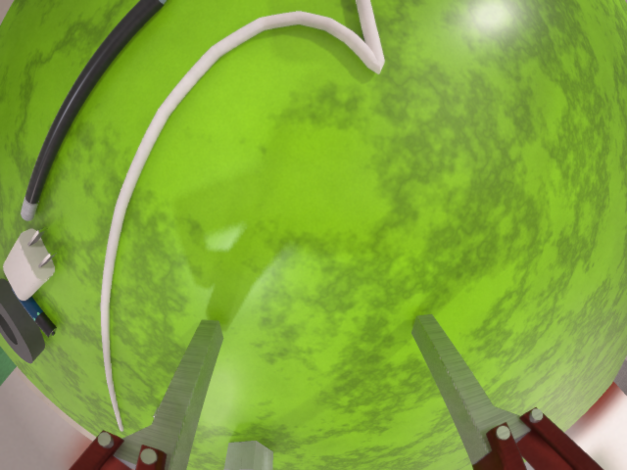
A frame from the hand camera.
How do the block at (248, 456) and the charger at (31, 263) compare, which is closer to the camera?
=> It's the charger.
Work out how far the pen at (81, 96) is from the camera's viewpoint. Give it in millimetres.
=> The depth is 57 millimetres.
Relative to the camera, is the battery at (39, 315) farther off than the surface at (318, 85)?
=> Yes
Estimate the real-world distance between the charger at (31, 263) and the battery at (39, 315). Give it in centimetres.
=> The distance is about 5.7 centimetres.
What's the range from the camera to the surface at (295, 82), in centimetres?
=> About 6.9 centimetres from the camera.
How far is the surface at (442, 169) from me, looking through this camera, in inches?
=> Depth: 3.2 inches.
